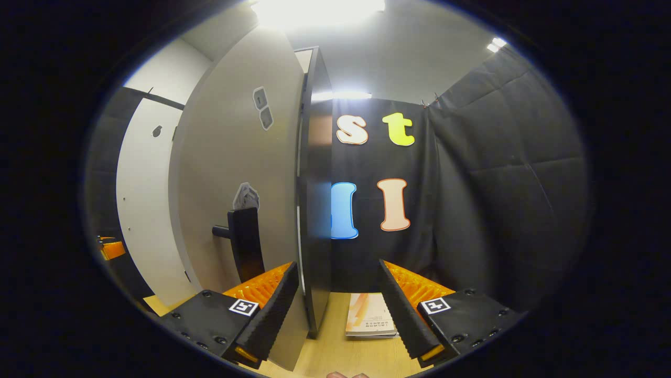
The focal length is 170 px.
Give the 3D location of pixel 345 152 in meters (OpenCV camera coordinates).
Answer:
(0.049, -0.246, 0.873)

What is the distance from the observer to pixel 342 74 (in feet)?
4.345

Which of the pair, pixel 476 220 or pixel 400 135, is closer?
pixel 476 220

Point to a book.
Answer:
(369, 320)

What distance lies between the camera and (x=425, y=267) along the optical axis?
2.525 feet

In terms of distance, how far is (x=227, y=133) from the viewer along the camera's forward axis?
117 millimetres

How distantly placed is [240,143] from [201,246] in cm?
11.3

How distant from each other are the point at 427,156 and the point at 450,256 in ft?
2.244

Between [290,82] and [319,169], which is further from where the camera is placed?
[319,169]

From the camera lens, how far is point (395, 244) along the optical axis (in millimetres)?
833

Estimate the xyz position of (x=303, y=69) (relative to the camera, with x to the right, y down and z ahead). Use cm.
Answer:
(-8.1, -34.5, 29.8)

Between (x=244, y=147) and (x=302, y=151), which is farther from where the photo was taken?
(x=302, y=151)

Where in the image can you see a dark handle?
[244, 243]

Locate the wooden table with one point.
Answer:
(336,357)

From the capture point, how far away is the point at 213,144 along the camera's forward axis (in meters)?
0.101

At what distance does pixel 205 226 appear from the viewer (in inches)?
3.74

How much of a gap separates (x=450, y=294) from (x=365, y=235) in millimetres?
788

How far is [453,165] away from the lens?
71.7cm

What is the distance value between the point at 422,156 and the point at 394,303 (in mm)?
1038

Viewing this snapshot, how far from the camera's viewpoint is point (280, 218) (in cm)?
23.5
